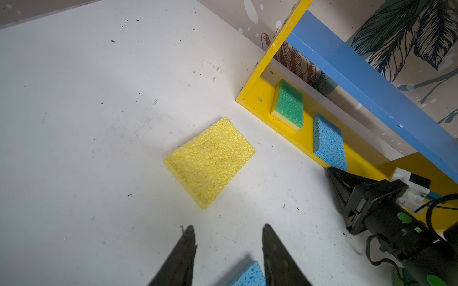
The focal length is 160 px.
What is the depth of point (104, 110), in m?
0.203
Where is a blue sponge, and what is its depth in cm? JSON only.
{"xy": [328, 142], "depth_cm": 35.9}
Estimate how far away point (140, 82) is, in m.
0.247
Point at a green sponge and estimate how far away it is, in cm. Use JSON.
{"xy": [287, 111], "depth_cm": 33.3}
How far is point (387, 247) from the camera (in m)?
0.222
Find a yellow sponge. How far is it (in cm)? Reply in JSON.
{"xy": [209, 160], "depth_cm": 21.8}
